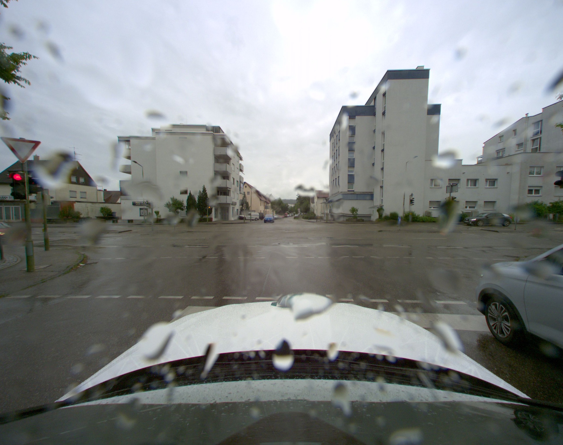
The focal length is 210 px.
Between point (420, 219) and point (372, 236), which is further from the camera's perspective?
point (420, 219)

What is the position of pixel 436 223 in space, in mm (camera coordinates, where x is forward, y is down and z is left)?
(26742, 289, -19126)

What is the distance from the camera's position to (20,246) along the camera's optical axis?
43.3 ft

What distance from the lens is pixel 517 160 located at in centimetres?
3020

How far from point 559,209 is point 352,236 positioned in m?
33.2

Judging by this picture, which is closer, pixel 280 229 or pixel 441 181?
pixel 280 229

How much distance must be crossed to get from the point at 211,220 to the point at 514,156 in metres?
46.7

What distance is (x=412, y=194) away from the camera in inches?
1114

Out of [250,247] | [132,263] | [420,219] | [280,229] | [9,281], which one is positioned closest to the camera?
[9,281]

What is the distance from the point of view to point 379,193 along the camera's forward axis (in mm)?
33318

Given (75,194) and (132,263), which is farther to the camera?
(75,194)

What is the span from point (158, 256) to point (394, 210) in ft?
103

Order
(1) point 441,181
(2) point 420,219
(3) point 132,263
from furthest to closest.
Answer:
(1) point 441,181 → (2) point 420,219 → (3) point 132,263

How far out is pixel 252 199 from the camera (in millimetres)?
66192

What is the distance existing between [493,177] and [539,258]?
133 ft

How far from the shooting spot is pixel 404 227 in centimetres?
2290

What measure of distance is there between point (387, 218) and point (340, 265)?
2613 cm

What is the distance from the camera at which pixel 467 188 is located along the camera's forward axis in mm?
31246

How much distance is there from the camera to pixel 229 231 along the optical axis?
20690 millimetres

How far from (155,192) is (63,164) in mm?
34367

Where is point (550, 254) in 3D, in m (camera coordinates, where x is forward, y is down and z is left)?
(2.14, 0.34, -2.68)

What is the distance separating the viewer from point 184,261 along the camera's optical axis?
8344mm

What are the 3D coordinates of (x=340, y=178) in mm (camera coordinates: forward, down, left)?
(37789, -7472, -9902)
